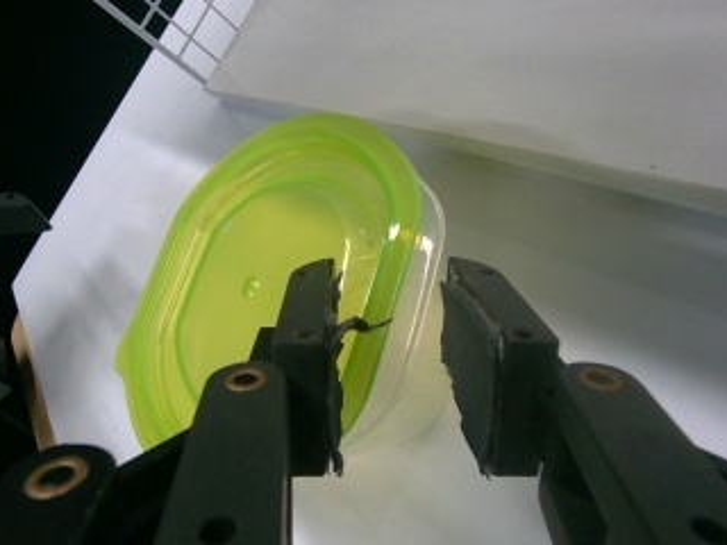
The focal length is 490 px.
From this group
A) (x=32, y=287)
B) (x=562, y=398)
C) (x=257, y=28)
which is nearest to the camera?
(x=562, y=398)

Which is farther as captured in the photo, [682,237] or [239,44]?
[239,44]

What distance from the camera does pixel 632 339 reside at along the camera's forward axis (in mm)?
128

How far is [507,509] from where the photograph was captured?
132 millimetres

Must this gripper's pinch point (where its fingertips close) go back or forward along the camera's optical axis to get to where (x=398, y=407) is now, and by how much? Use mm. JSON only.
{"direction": "forward", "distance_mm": 49}

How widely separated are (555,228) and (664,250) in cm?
3.0

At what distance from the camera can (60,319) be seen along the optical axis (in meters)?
0.350

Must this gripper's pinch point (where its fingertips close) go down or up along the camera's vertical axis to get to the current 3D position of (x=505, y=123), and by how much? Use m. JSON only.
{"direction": "up", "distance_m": 0.056}

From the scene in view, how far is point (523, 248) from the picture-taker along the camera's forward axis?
156mm

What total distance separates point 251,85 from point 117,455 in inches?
8.32

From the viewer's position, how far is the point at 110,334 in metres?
0.298

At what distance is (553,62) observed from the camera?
15.6 cm

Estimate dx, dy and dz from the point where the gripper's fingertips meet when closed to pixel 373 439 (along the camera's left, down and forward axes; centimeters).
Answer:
(0.2, 4.7, 5.1)

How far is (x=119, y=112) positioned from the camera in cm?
44.2

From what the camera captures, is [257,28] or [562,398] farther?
[257,28]

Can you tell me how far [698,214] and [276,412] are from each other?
12.2 cm

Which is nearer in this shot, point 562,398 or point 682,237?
point 562,398

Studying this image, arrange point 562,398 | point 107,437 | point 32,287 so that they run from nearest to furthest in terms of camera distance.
point 562,398 → point 107,437 → point 32,287

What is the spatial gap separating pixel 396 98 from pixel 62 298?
0.305 m

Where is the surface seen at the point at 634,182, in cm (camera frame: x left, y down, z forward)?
(-7.2, -2.4, 13.2)

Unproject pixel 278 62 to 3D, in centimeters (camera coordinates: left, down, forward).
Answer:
(4.7, -11.4, 26.7)

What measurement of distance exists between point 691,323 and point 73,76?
0.827m

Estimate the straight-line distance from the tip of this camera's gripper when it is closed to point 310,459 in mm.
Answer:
43

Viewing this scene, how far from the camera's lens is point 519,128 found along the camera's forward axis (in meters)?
0.155

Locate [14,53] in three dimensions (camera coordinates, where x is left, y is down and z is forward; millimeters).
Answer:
(481, -302, 660)

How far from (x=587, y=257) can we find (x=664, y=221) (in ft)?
0.069

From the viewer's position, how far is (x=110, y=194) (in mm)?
382
